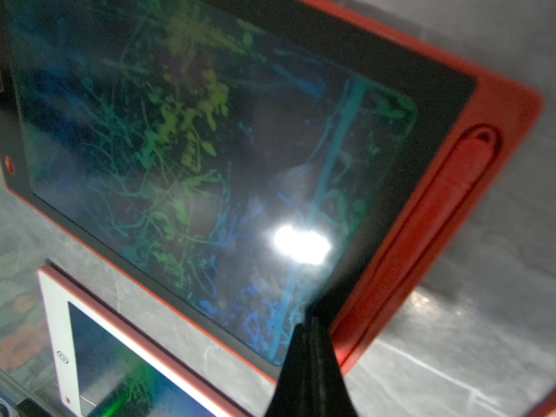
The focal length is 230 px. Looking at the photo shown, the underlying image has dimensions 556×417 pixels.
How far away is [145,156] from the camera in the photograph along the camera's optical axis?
0.11m

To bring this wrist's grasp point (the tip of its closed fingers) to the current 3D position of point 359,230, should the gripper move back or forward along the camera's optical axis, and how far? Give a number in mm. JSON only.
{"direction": "back", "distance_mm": 18}

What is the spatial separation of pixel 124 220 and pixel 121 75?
0.06 m

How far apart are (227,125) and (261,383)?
4.73 inches

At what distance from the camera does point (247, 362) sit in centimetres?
12.2

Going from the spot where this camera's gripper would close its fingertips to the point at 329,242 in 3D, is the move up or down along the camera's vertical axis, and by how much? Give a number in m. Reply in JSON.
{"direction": "up", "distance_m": 0.038}

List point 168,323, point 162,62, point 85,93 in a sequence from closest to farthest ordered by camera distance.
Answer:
point 162,62 → point 85,93 → point 168,323

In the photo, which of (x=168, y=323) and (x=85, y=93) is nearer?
(x=85, y=93)

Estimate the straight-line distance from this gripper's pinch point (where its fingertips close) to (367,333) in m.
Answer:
0.03

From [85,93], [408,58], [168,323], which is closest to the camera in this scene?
[408,58]

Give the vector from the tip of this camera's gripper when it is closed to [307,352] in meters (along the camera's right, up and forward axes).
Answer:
(0.002, 0.005, -0.018)

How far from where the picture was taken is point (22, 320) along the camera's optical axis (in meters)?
0.22

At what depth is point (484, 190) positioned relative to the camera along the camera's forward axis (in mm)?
60

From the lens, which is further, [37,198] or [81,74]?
[37,198]

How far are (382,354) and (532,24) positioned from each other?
103 millimetres

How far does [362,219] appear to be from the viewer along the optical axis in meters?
0.08

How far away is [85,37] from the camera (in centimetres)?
9.9

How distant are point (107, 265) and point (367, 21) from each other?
169mm

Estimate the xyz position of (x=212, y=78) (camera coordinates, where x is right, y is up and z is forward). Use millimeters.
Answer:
(-22, 42, 83)

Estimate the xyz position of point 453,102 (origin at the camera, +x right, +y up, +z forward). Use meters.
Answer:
(0.046, 0.026, 0.057)

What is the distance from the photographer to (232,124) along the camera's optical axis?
85 mm

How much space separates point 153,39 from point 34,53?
0.07 metres

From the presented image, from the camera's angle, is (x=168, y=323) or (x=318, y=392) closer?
(x=318, y=392)

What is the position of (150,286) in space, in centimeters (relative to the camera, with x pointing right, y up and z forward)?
(-6.8, -3.9, 13.3)

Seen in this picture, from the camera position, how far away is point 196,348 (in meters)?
0.14

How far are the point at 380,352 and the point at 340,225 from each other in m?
0.05

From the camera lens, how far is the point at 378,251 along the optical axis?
0.251 ft
